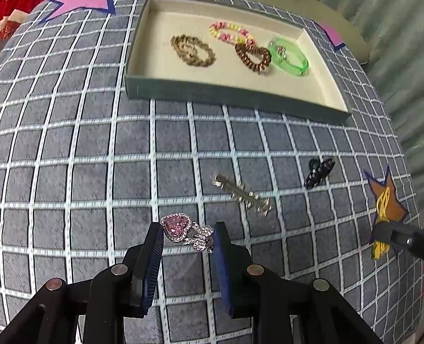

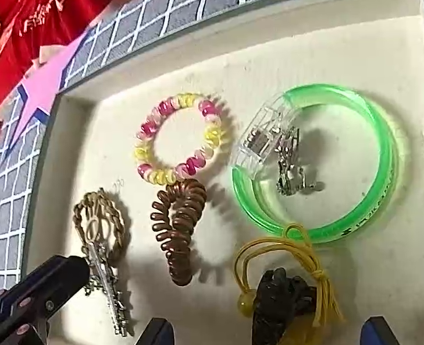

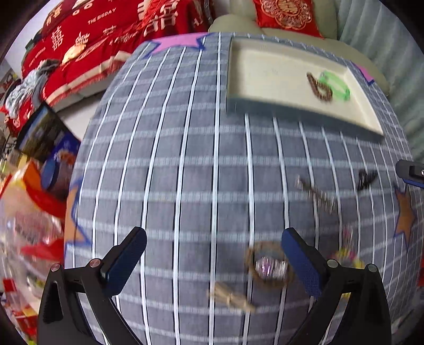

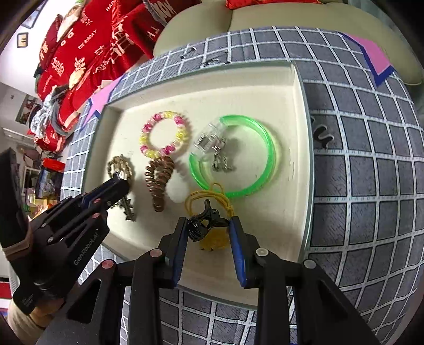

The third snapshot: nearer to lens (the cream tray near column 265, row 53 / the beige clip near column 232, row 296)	the beige clip
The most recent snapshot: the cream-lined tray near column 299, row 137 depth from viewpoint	5.0 inches
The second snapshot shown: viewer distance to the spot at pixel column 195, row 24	8.3 inches
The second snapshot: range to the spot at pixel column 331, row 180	6.3 inches
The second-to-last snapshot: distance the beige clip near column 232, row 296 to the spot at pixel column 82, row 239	8.2 inches
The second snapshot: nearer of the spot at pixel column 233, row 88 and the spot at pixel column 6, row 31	the spot at pixel column 233, row 88
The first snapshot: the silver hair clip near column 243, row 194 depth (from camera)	8.0 inches
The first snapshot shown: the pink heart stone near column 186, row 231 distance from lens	5.0 inches
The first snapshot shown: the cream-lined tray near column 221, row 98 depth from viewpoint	8.8 inches
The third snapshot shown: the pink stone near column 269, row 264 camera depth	5.9 inches
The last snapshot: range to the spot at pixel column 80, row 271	3.1 inches
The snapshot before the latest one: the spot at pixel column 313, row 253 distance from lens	2.8 inches
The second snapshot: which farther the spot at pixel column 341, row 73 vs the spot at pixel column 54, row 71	the spot at pixel column 54, row 71
